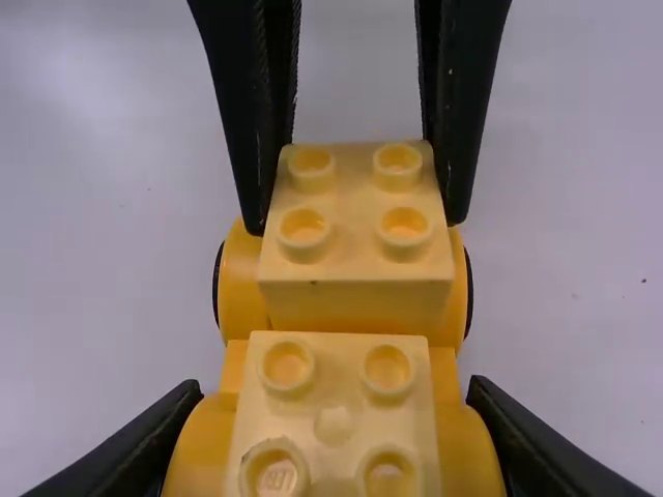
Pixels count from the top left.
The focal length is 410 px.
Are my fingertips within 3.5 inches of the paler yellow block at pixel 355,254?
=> Yes
